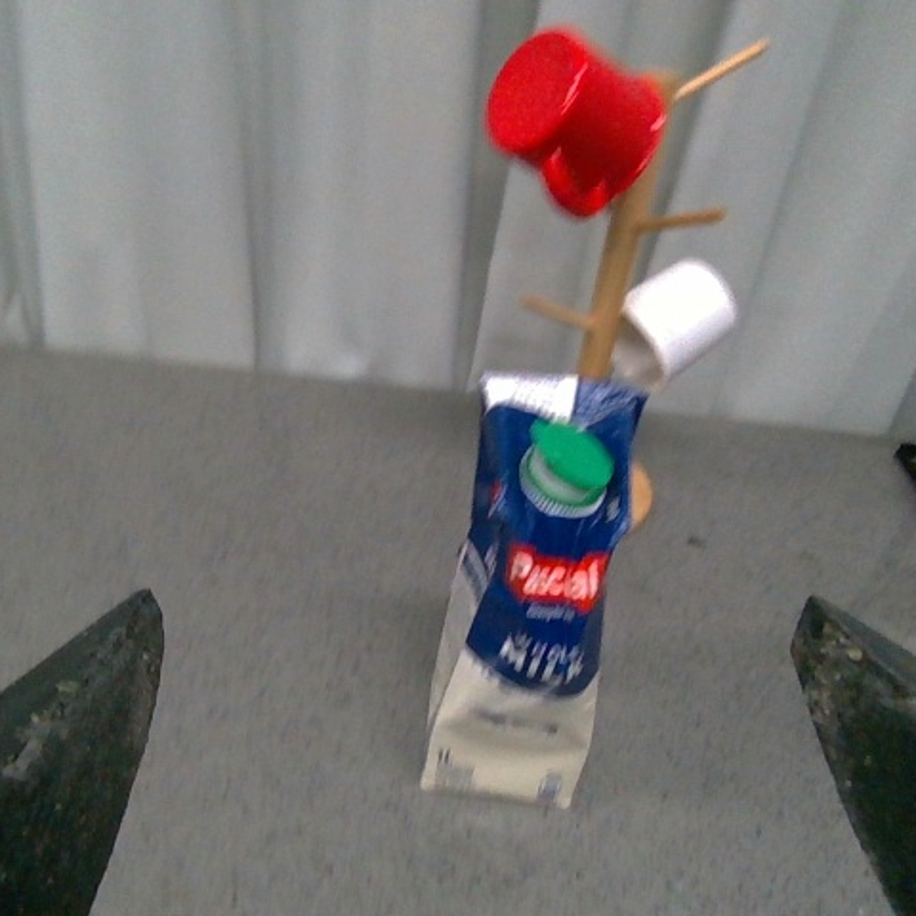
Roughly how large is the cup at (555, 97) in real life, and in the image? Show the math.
Real span ≈ 9.3 cm
Edges: (511, 55), (639, 175)
Span in the image = √((639 - 511)² + (175 - 55)²) = 175 px
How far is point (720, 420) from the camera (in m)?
0.69
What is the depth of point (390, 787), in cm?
37.4
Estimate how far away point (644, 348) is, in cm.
53.7
